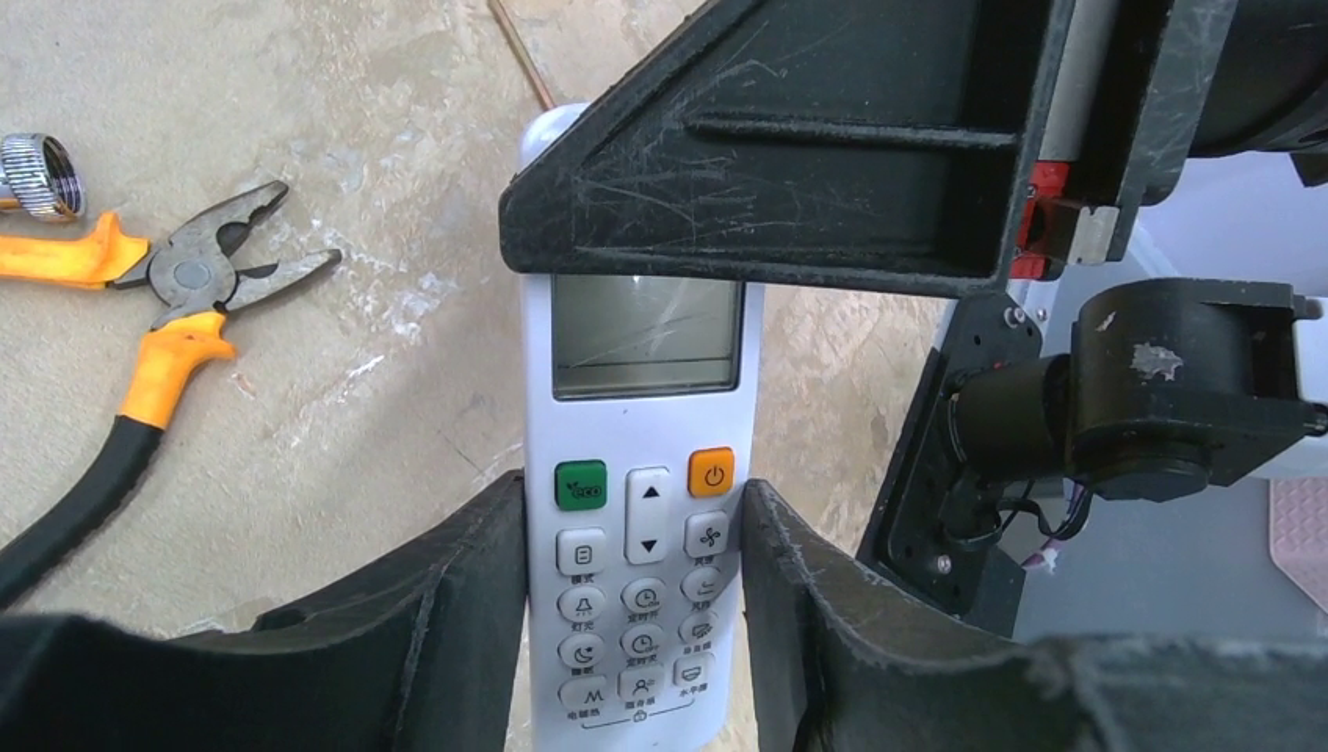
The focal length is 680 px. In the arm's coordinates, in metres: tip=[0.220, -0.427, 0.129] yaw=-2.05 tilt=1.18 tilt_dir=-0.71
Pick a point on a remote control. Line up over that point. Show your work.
Remote control: at (645, 337)
Where the gripper would land: (638, 492)
Offset right in the image ≈ -0.012 m
Offset up in the image ≈ 0.025 m
Image right, in the arm's axes = (cos(yaw), sin(yaw)) = (cos(-2.05), sin(-2.05)) = (-0.461, -0.887)
Image up, in the arm's axes = (-sin(yaw), cos(yaw)) = (0.887, -0.461)
Move = offset right * image right + offset up * image up = -0.012 * (-0.461, -0.887) + 0.025 * (0.887, -0.461) = (0.028, -0.001) m
Target = tip + move = (0.220, -0.427) + (0.028, -0.001) = (0.248, -0.428) m
Length of the move = sqrt(0.028^2 + (-0.001)^2) = 0.028 m
Already lined up (within 0.02 m)? 0.028 >= 0.02, so no
